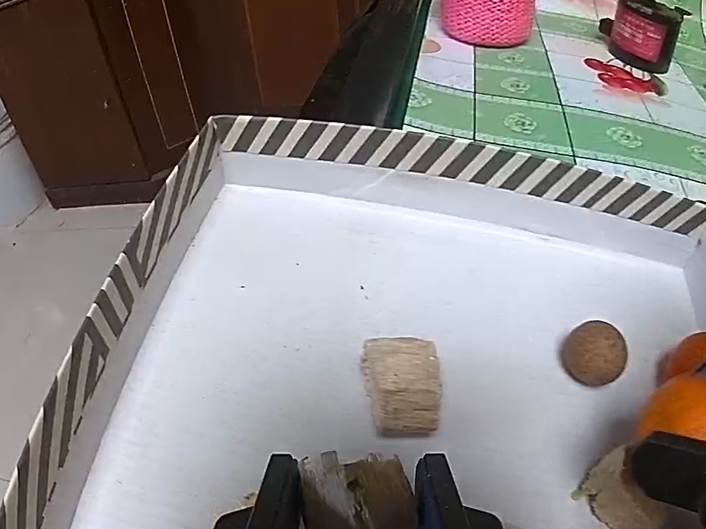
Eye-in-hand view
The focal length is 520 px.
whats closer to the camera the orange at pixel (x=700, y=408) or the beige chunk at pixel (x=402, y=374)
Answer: orange
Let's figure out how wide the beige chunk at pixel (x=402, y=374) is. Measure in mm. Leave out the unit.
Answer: 20
